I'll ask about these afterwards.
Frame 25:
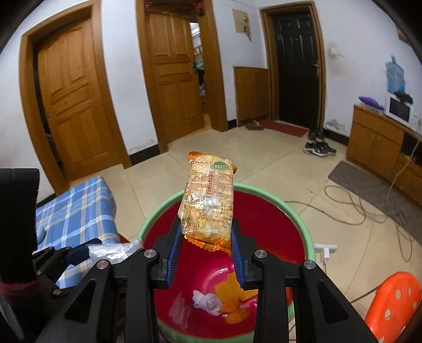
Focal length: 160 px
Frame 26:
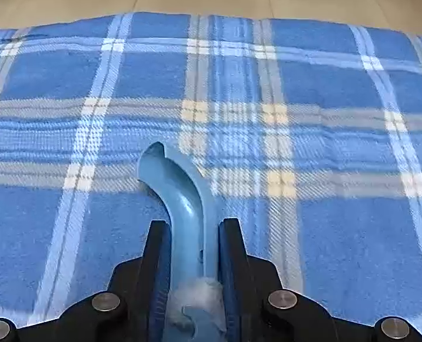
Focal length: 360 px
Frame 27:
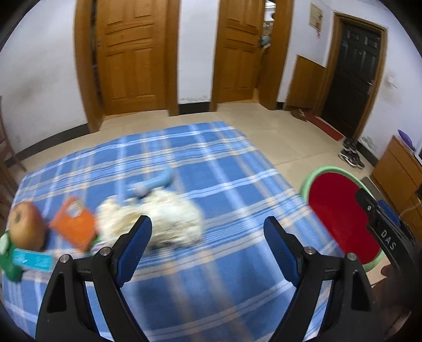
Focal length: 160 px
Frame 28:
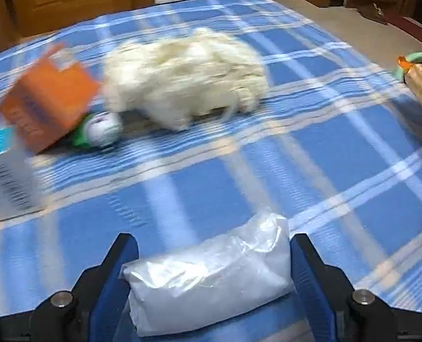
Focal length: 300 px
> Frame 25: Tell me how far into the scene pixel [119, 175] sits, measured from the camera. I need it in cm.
That's 149.9cm.
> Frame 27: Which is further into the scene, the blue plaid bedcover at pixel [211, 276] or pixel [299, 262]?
It's the blue plaid bedcover at pixel [211, 276].
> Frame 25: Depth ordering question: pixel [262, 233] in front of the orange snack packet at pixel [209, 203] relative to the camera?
no
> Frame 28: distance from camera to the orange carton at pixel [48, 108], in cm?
About 14.8cm.
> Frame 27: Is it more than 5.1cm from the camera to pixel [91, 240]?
yes
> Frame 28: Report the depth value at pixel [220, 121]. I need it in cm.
Somewhere near 19.8cm.
